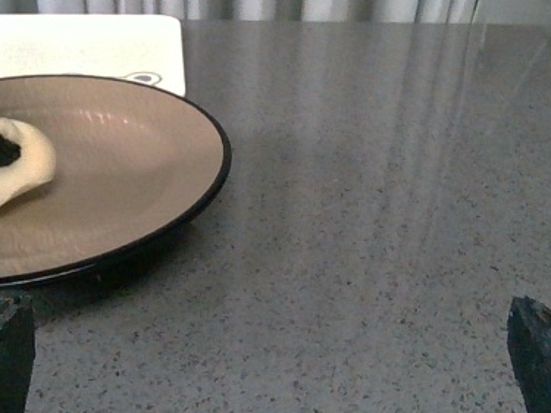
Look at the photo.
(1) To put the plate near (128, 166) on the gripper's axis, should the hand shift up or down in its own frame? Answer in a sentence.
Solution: Go down.
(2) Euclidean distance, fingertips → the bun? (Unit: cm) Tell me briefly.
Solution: Around 24.1 cm to the bun.
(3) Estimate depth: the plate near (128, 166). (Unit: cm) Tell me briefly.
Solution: Maybe 34.7 cm.
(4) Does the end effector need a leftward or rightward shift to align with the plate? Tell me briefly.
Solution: left
